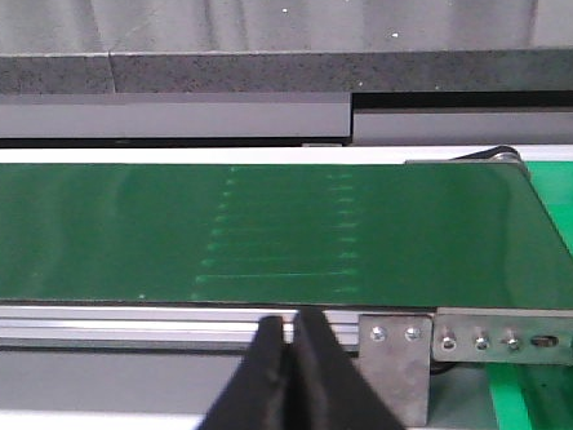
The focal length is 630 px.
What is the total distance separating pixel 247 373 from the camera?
0.300 feet

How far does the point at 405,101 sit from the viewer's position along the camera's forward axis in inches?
23.70

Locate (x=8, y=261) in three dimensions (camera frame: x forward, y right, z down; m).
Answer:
(0.337, -0.146, 0.024)

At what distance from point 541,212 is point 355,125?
27.4 centimetres

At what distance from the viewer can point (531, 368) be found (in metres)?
0.349

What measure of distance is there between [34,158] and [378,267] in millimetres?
418

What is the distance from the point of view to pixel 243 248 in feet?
1.117

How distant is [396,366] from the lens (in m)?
0.304

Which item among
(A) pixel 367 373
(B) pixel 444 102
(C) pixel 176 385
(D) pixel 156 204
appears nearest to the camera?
(A) pixel 367 373

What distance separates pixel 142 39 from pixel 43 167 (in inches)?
8.98

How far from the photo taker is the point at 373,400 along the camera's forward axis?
0.277 feet

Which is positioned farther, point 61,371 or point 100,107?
point 100,107

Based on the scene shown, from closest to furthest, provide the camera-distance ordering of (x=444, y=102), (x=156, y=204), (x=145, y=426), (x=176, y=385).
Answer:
(x=145, y=426), (x=176, y=385), (x=156, y=204), (x=444, y=102)

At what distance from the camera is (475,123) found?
59.9 cm

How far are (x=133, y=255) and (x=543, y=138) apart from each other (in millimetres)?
428

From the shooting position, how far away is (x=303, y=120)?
1.999 ft

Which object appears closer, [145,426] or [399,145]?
[145,426]

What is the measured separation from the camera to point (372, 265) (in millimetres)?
323

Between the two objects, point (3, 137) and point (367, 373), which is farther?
point (3, 137)

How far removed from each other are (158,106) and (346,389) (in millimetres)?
551

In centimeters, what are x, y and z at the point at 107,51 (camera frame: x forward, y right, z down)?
(58.1, -16.5, -15.1)

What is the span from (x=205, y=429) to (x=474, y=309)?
23.1cm

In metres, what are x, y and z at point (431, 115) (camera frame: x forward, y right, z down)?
(0.599, 0.137, -0.094)
